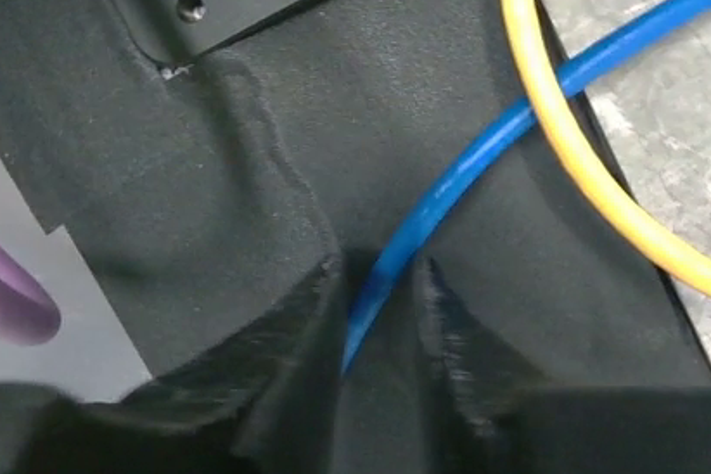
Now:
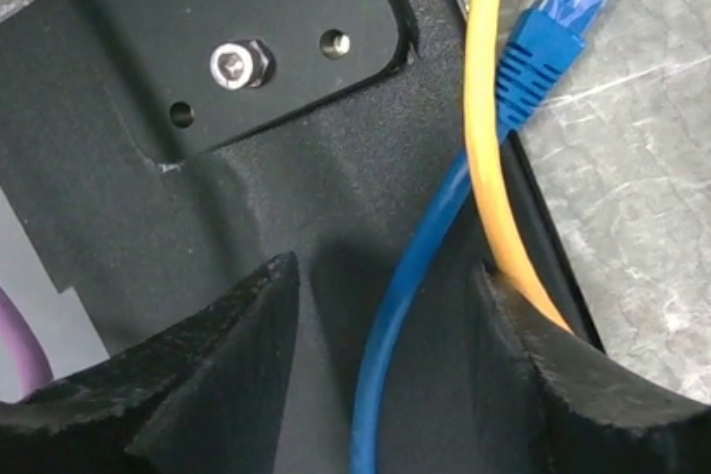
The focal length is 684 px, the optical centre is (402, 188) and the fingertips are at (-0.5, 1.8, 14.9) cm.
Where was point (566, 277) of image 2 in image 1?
[605, 156]
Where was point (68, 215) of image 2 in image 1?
[57, 141]
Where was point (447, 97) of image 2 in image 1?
out of view
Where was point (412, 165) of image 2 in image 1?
[442, 49]
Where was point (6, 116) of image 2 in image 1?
out of view
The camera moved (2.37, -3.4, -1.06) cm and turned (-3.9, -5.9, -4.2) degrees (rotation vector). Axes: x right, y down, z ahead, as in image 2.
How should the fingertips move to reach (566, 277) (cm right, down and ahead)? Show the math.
In image 1: (605, 156)
Lens distortion: small
With the camera's turn undone = (605, 156) rotated by (3.9, 5.9, 4.2) degrees = (689, 125)
Parallax in y = 125 − 277 = -152 px
Pixels from centre = 125 − 188 = -63 px
Depth = (focal length × move down − pixels from centre × move ahead) ÷ parallax = (684 × (-3.4) − (-63) × (-1.06)) ÷ (-152) = (-2325.6 − 66.78) ÷ (-152) = -2392.38 ÷ (-152) = 15.7 cm
Right of the camera = (x − centre x) × depth ÷ focal length = (566 − 402) × 15.7 ÷ 684 = 3.8 cm
Down from the camera = (y − centre y) × depth ÷ focal length = (277 − 188) × 15.7 ÷ 684 = 2.0 cm
From the fingertips = (right, down, depth) − fingertips = (3.8, 2.0, 15.7) − (-0.5, 1.8, 14.9) = (4.3, 0.2, 0.8) cm
Between the fingers? maybe
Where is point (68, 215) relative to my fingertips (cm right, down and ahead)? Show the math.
In image 1: (57, 141)
Lens distortion: small
With the camera's turn undone = (57, 141) rotated by (3.9, 5.9, 4.2) degrees = (145, 75)
Parallax in y = 75 − 215 = -140 px
Pixels from centre = 75 − 188 = -113 px
Depth = (focal length × move down − pixels from centre × move ahead) ÷ parallax = (684 × (-3.4) − (-113) × (-1.06)) ÷ (-140) = (-2325.6 − 119.78) ÷ (-140) = -2445.38 ÷ (-140) = 17.5 cm
Right of the camera = (x − centre x) × depth ÷ focal length = (68 − 402) × 17.5 ÷ 684 = -8.5 cm
Down from the camera = (y − centre y) × depth ÷ focal length = (215 − 188) × 17.5 ÷ 684 = 0.7 cm
From the fingertips = (right, down, depth) − fingertips = (-8.5, 0.7, 17.5) − (-0.5, 1.8, 14.9) = (-8.0, -1.1, 2.6) cm
Between the fingers? no
